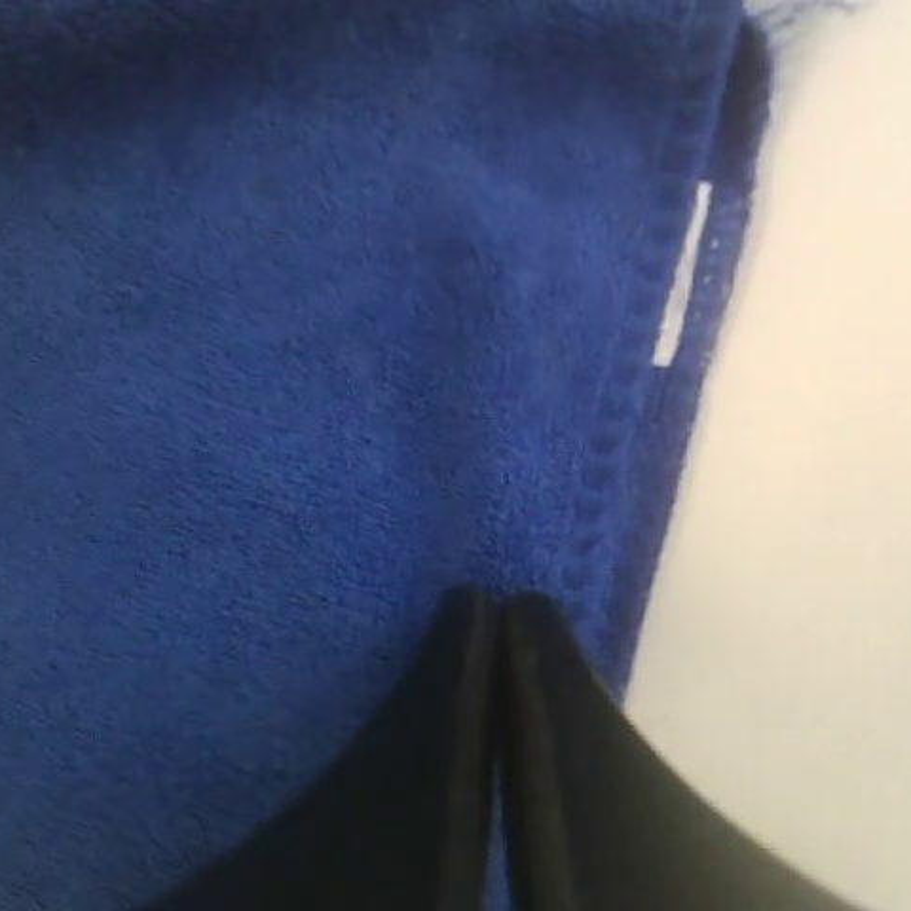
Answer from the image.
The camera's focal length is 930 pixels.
> What's the forward offset of the blue towel at pixel (279,289) from the fingertips along the tool axis?
1.1 inches
> For alignment with the blue towel at pixel (279,289), is a left correction of the hand required? True or false?
true
